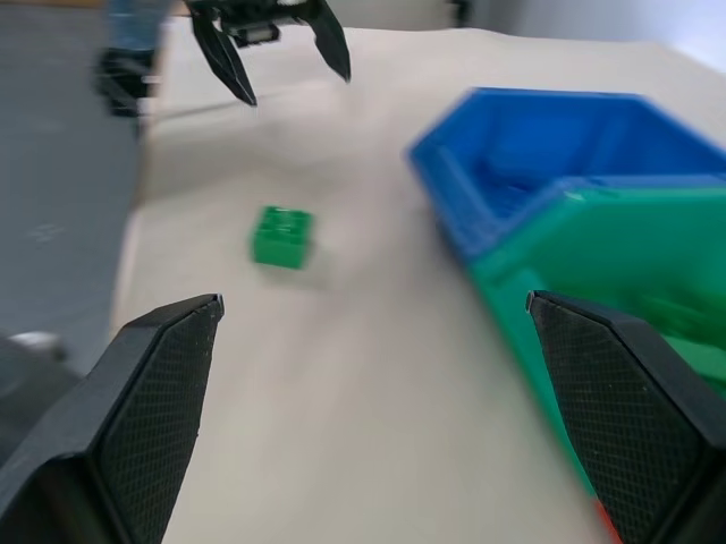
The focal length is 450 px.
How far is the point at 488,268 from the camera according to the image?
22.5cm

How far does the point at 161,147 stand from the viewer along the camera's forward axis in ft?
1.133

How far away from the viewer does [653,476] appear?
62mm

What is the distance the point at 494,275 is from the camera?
8.76 inches

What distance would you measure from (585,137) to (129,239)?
0.321 meters

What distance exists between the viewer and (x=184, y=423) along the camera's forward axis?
77 millimetres

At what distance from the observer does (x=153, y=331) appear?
72 millimetres

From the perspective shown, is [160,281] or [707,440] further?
[160,281]

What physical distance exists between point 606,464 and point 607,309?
0.026 metres

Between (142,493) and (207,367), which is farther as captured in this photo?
(207,367)

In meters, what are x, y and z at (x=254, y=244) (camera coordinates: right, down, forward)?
(-0.058, -0.015, 0.255)

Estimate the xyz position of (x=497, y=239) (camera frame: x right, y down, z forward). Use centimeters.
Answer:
(7.1, -1.6, 22.7)

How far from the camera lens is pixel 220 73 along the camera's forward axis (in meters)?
0.297

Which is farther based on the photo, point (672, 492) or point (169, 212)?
point (169, 212)

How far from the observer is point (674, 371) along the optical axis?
0.064m

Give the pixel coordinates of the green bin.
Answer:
(634,261)
